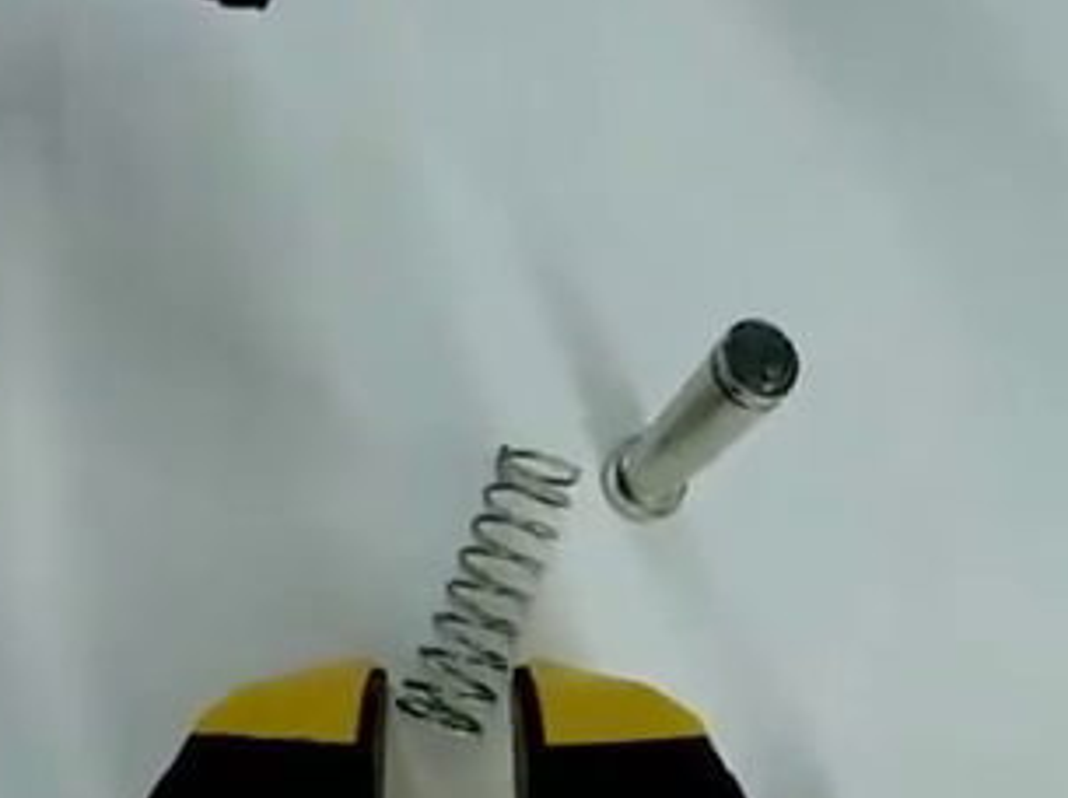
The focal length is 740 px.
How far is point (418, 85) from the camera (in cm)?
18.4
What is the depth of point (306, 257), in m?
0.162
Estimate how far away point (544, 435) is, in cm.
14.4
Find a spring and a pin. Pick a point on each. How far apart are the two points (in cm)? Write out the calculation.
Spring: pixel (491, 589), depth ≈ 13.1 cm
Pin: pixel (702, 418), depth ≈ 9.7 cm
Gap across the image ≈ 4.3 cm
Depth gap = 13.1 - 9.7 = 3.4 cm
Distance = √(gap across the image² + depth gap²) = √(4.3² + 3.4²) = 5.5 cm
